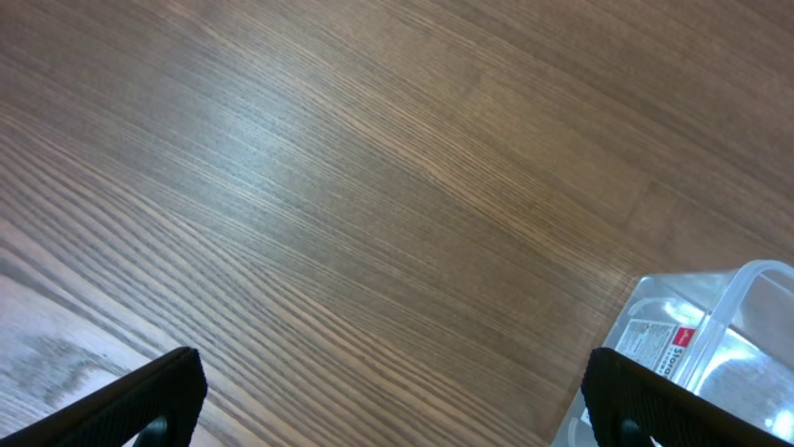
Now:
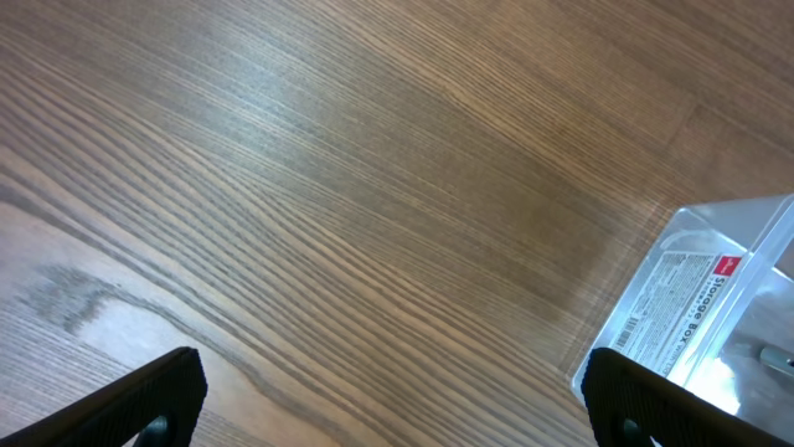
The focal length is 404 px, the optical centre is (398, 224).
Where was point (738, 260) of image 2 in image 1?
[693, 331]
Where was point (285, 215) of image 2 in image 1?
[272, 285]
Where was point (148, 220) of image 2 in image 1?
[138, 290]
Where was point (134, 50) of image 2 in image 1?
[137, 132]
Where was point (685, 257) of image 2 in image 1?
[648, 326]
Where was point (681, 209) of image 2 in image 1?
[645, 277]
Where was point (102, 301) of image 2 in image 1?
[86, 371]
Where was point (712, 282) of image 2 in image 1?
[672, 352]
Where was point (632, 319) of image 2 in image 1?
hidden
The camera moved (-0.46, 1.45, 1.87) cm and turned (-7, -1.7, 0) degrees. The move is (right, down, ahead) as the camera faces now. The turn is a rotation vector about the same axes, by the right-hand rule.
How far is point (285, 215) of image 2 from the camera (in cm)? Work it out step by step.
Same point in image 1: (272, 285)
Lens distortion: small
Without the rotation = (272, 285) rotated by (7, 1.7, 0) degrees = (286, 235)
Parallax in y = 235 - 215 = 20 px
Pixels from centre = 235 - 224 = 11 px
Depth = (focal length * move down - pixels from centre * move ahead) / parallax = (404 * 1.45 - 11 * 1.87) / 20 = (585.8 - 20.57) / 20 = 565.23 / 20 = 28.3 cm
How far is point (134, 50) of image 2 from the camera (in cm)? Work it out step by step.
Same point in image 1: (137, 132)
Lens distortion: small
Without the rotation = (137, 132) rotated by (7, 1.7, 0) degrees = (145, 81)
Parallax in y = 81 - 50 = 31 px
Pixels from centre = 81 - 224 = -143 px
Depth = (focal length * move down - pixels from centre * move ahead) / parallax = (404 * 1.45 - (-143) * 1.87) / 31 = (585.8 - (-267.41)) / 31 = 853.21 / 31 = 27.5 cm
